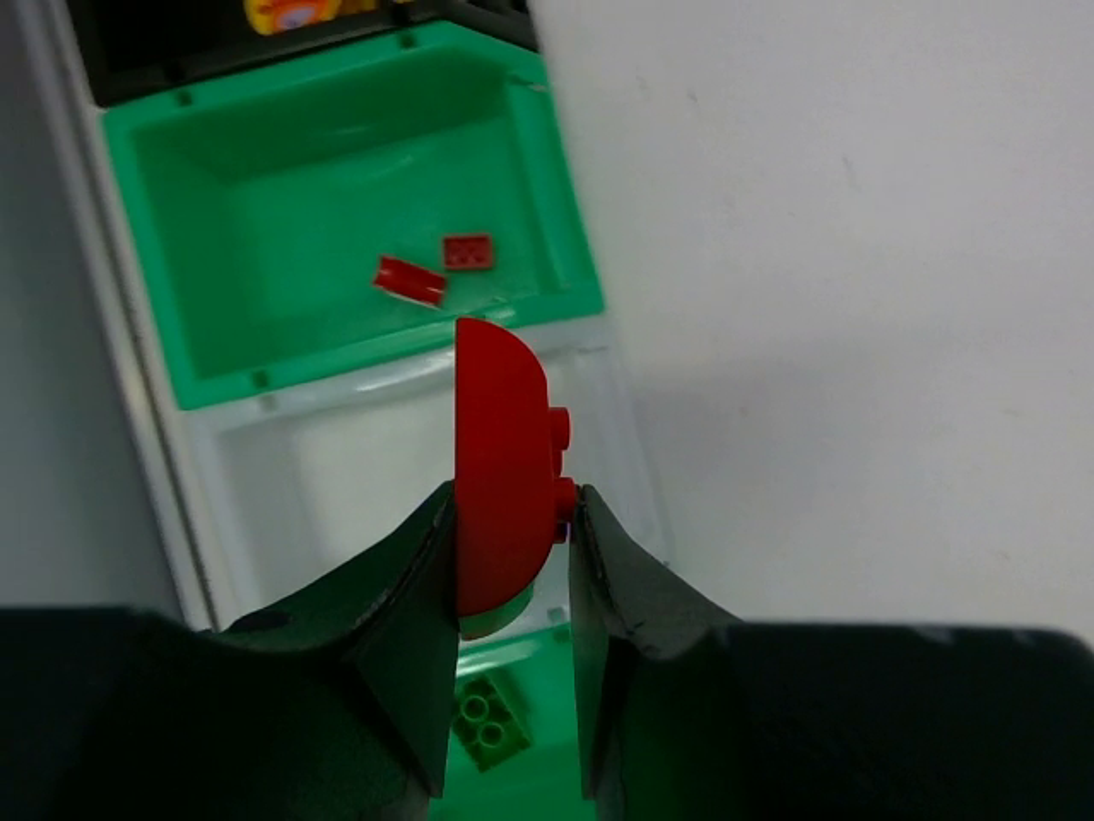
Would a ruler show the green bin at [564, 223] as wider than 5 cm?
yep
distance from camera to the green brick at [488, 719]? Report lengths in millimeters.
The depth is 331 mm.
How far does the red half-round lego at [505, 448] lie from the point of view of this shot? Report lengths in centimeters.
The red half-round lego at [505, 448] sits about 13.4 cm away.
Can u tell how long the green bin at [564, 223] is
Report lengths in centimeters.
18.0 cm.
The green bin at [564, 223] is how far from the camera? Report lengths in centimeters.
It's 29.8 cm away.
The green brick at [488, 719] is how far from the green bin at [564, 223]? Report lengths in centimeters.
My estimate is 24.2 cm.
